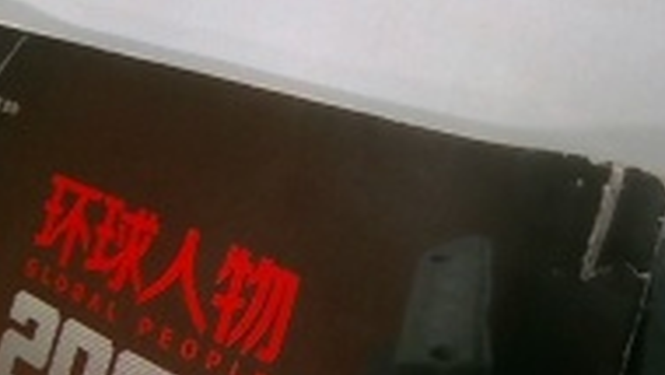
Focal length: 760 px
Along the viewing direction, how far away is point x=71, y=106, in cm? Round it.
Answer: 19 cm
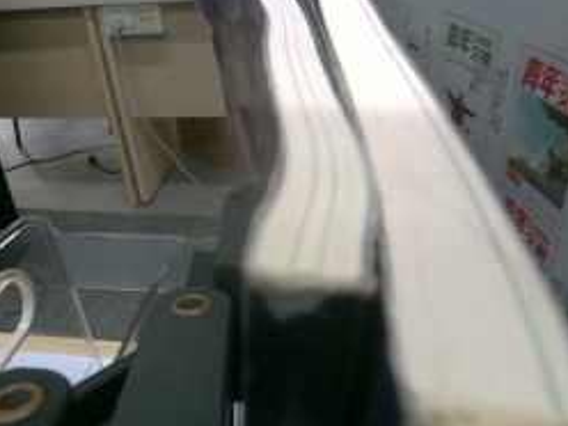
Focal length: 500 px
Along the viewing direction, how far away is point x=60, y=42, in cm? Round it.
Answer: 139 cm
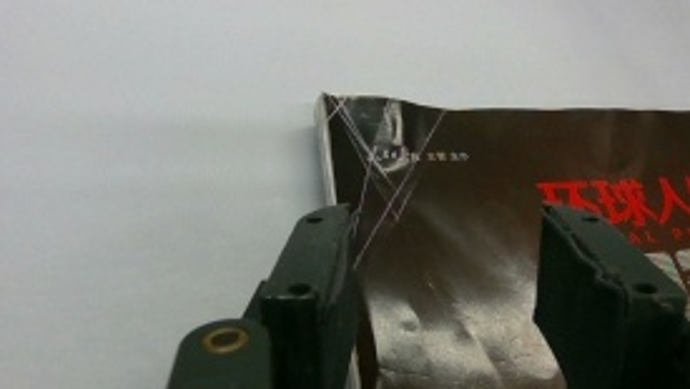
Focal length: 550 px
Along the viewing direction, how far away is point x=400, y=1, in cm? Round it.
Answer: 22 cm
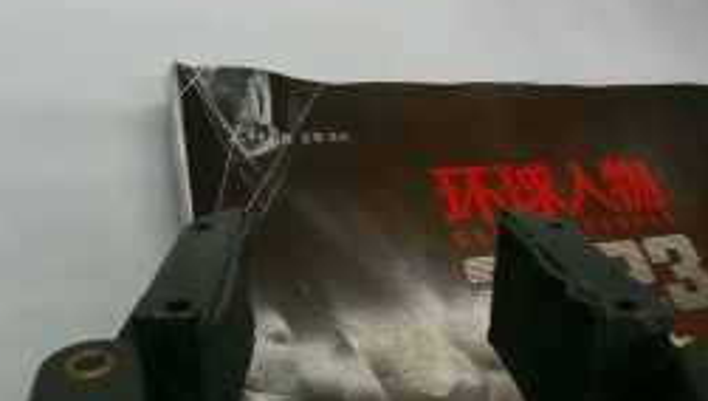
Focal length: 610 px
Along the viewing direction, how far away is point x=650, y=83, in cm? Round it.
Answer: 23 cm
